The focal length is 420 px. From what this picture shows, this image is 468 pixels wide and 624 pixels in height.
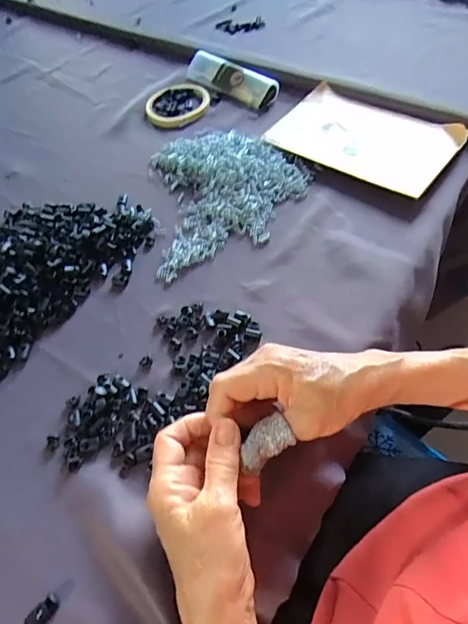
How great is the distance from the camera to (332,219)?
18.40 inches

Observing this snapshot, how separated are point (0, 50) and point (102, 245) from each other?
618 mm

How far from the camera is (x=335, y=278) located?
420 millimetres

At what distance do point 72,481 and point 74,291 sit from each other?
7.25 inches

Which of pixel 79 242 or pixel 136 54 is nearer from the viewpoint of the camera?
pixel 79 242

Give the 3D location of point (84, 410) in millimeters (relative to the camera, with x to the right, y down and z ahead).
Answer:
(-121, 80, 343)

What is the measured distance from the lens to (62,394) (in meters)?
0.362

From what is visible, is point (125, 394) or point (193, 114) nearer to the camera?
point (125, 394)

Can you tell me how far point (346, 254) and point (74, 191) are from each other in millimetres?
346

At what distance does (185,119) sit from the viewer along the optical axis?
58.7 centimetres

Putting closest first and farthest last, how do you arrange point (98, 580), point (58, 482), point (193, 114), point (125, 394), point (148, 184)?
1. point (98, 580)
2. point (58, 482)
3. point (125, 394)
4. point (148, 184)
5. point (193, 114)

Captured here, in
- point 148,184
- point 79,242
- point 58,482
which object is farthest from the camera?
point 148,184

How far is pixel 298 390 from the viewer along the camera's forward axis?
0.275m

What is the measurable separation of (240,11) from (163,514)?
0.833 m

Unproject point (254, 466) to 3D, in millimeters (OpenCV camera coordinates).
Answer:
(13, 97, 269)

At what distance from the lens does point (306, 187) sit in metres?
0.497

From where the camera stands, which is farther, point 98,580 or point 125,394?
point 125,394

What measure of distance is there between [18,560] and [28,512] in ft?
0.098

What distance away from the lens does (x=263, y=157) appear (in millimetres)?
513

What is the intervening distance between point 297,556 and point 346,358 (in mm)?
159

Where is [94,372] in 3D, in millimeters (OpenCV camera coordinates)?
(-122, 53, 374)

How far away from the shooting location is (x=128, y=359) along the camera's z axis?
0.379 m

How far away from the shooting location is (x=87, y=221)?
1.507ft
